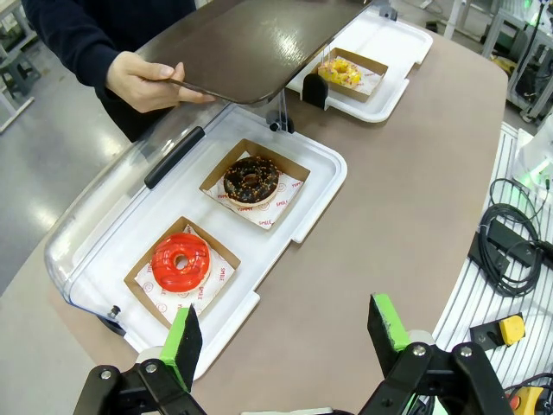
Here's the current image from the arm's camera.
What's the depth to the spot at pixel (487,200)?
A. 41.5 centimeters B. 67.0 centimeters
B
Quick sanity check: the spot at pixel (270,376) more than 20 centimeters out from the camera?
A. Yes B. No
A
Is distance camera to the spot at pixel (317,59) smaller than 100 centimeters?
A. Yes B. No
A
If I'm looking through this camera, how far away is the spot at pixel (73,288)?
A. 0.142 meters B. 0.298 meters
B
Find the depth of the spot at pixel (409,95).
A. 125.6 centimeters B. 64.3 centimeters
B
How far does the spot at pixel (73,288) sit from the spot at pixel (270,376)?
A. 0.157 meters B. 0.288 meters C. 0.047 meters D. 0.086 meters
B
